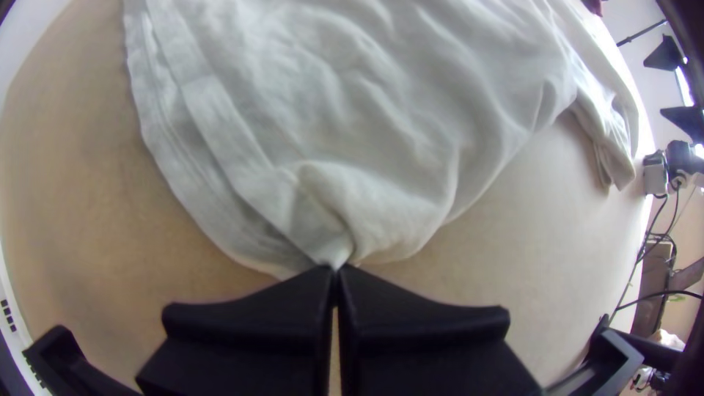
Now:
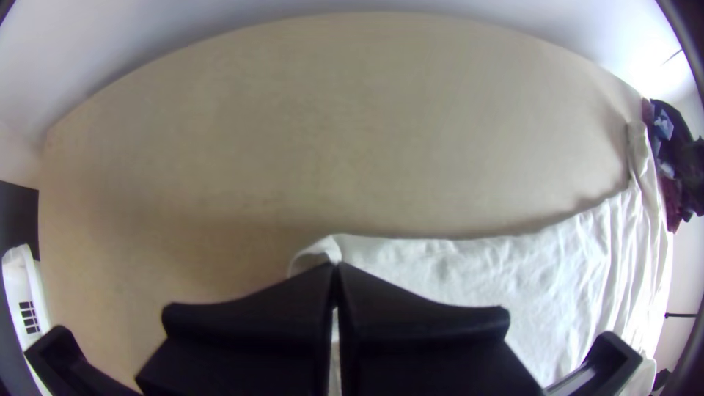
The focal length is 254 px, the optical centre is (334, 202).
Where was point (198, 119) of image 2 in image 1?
out of view
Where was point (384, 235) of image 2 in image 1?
out of view
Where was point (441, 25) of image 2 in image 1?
out of view
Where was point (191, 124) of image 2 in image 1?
out of view
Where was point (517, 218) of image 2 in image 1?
out of view
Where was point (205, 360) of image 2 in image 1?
on the gripper
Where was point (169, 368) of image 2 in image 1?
on the gripper
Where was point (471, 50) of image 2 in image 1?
out of view
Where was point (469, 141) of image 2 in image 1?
out of view
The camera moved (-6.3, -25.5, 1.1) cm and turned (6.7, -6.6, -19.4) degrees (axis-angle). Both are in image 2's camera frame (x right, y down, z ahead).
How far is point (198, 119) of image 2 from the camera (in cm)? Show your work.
Same point in image 1: out of view, so can't triangulate
Depth by eye ≈ 15.0 cm
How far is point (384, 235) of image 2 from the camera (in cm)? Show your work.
Same point in image 1: out of view, so can't triangulate
Depth by eye ≈ 14.1 cm
